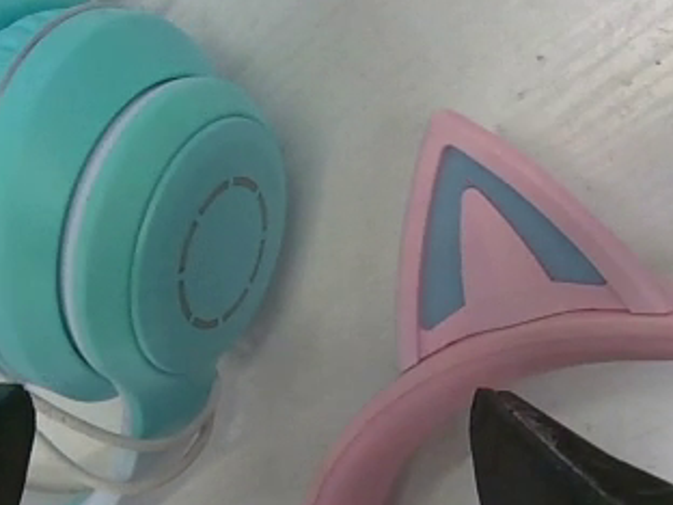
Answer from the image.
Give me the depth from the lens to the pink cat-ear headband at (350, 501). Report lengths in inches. around 7.7in
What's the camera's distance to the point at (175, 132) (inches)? around 6.3in
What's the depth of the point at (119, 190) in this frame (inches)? around 6.0in
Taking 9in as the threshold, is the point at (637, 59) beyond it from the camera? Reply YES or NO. NO
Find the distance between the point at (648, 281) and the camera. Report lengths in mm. around 150mm
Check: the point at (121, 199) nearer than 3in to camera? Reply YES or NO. NO
